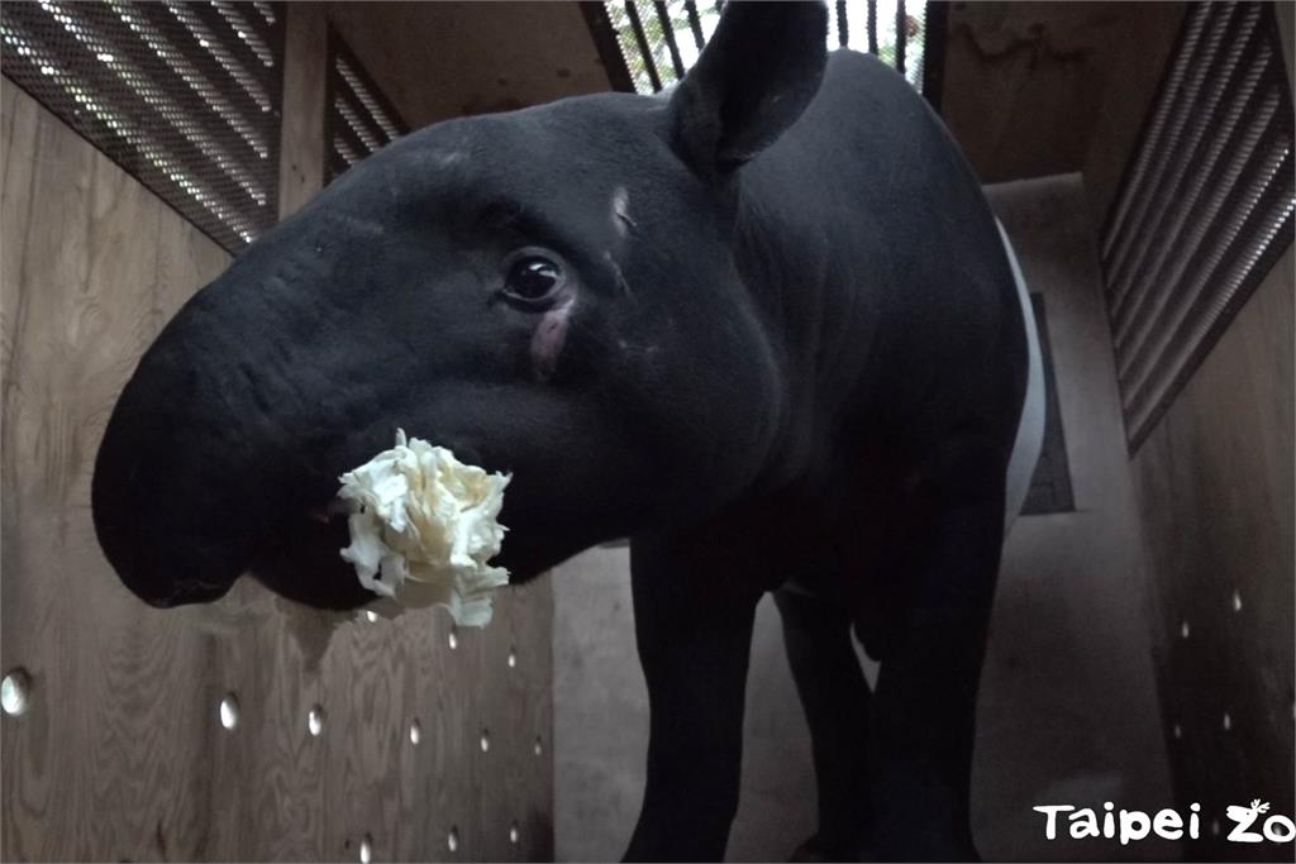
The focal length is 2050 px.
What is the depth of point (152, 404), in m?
1.318
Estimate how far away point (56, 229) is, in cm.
155.4
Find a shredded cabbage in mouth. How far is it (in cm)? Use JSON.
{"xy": [425, 529], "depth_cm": 132.1}
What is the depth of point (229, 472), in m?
1.308
